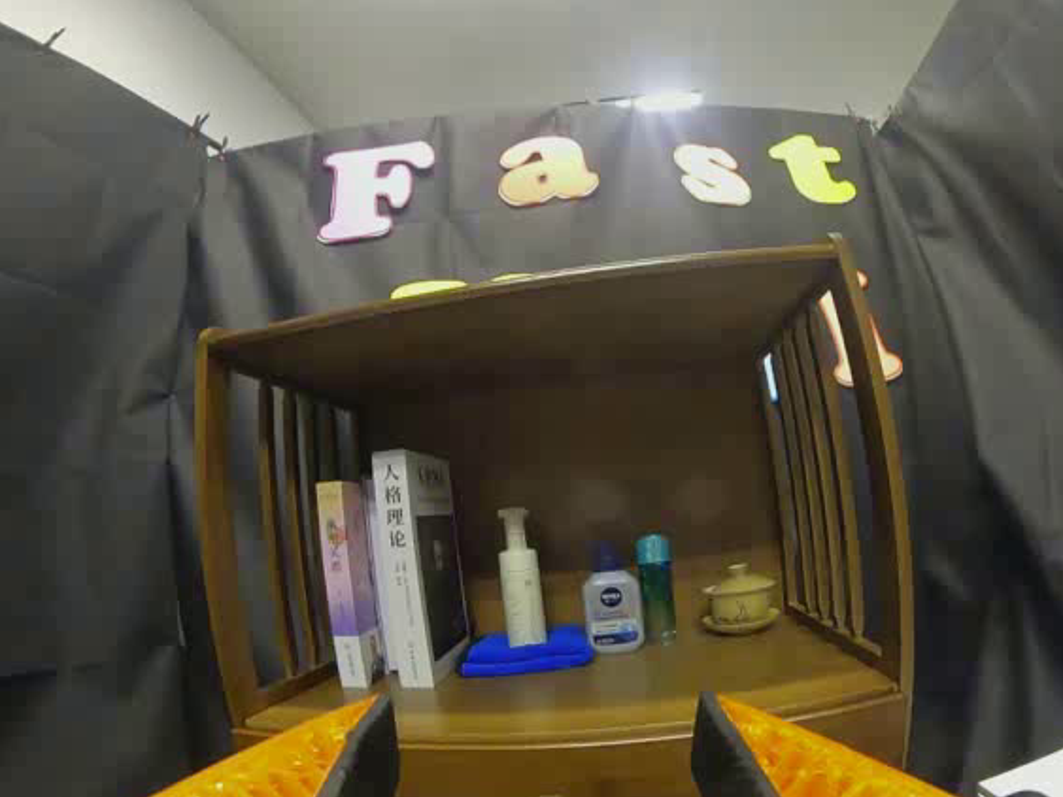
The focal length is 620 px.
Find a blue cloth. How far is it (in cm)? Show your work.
Location: (561, 654)
Edges: (463, 658), (587, 645)
Size in the image = √((587 - 463)² + (658 - 645)²) = 125 px
True size ≈ 12.9 cm
Distance = focal length × true size / size in the image = 620 × 12.9 / 125 = 64.0 cm
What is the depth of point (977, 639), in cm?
108.4
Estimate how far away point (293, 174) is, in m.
1.40
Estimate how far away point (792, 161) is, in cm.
158.2
